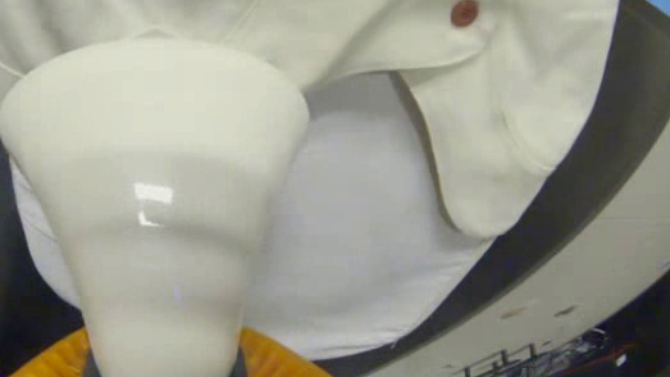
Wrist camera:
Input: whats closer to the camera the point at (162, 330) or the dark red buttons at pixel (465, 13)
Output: the point at (162, 330)
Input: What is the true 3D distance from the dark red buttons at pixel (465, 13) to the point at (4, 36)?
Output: 0.200 metres
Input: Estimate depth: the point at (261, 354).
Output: 0.126 metres
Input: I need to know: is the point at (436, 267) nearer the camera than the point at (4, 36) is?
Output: no
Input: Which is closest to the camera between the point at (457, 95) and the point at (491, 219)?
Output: the point at (457, 95)
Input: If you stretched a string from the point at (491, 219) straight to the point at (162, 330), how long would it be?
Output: 0.196 metres
